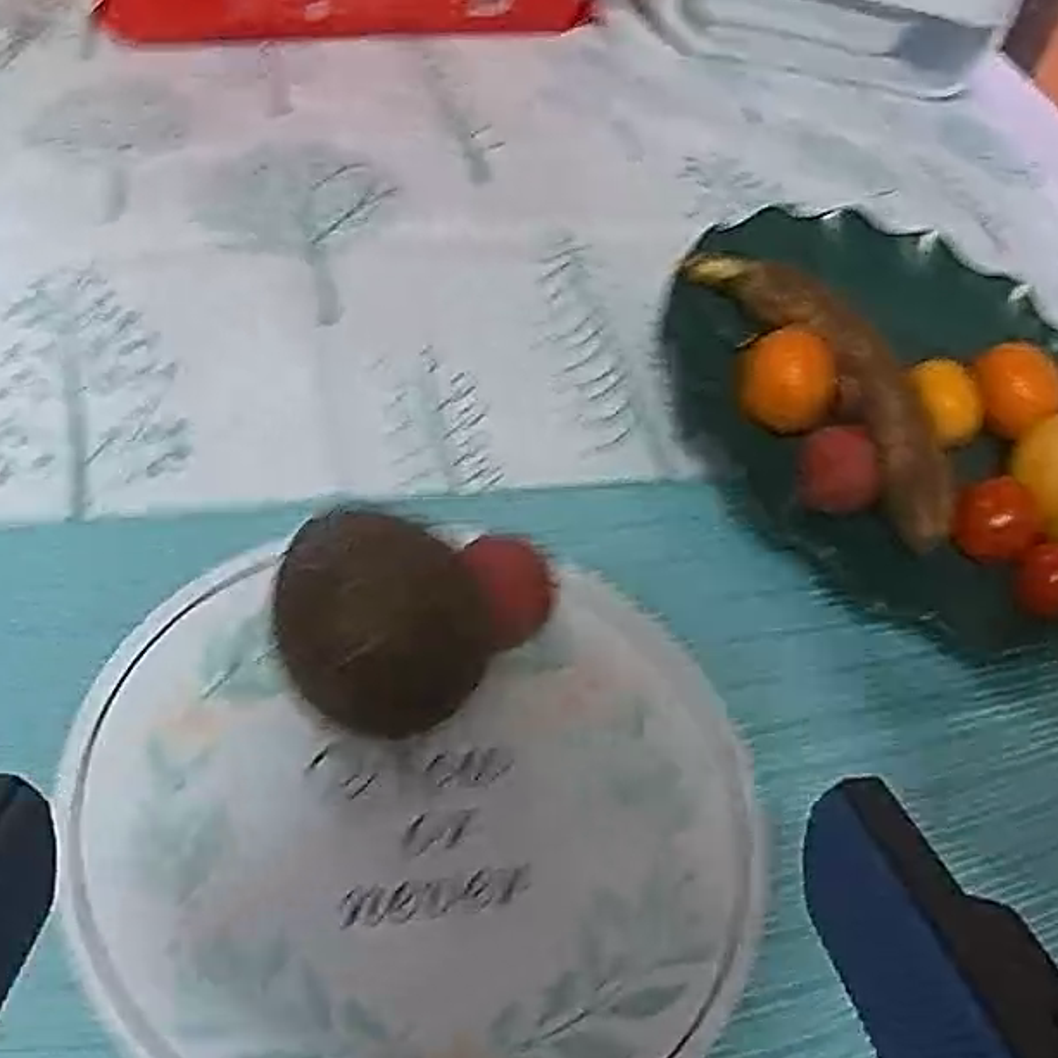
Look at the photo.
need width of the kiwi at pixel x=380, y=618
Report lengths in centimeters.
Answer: 6.0 centimeters
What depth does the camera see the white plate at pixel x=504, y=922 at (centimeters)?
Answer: 27.1 centimeters
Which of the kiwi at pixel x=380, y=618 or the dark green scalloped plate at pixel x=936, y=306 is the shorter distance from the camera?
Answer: The kiwi
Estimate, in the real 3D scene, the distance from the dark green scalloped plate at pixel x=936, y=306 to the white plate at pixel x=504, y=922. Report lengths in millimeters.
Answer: 352 millimeters
